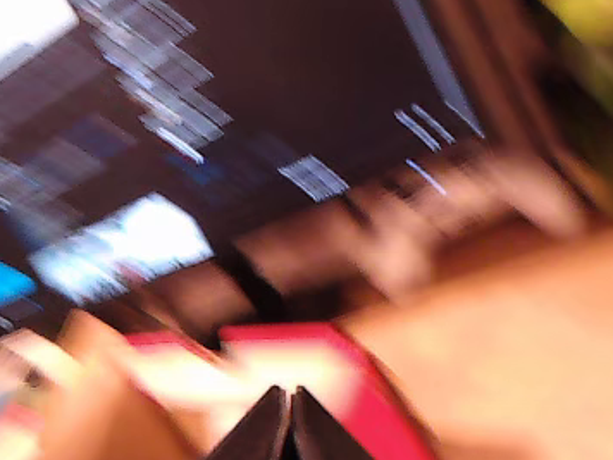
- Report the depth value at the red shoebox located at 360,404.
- About 34.7 centimeters
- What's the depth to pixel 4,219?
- About 61.2 centimeters
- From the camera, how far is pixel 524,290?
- About 54.8 centimeters
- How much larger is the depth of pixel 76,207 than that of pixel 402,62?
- About 12.8 centimeters
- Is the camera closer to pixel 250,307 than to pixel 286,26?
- No
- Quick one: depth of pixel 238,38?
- About 48.2 centimeters
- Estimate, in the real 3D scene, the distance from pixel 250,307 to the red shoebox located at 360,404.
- About 39.3 centimeters
